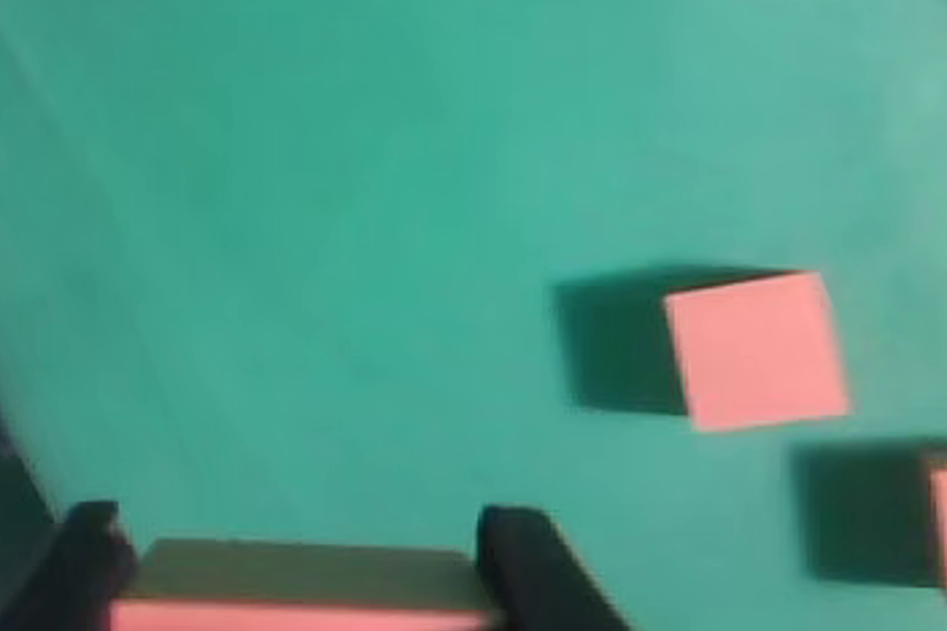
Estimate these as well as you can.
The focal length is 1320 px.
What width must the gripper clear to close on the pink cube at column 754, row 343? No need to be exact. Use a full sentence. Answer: The estimated width of the pink cube at column 754, row 343 is 3 cm.
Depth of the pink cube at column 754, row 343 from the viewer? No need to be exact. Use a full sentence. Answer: The image puts the pink cube at column 754, row 343 at a depth of 29 cm.
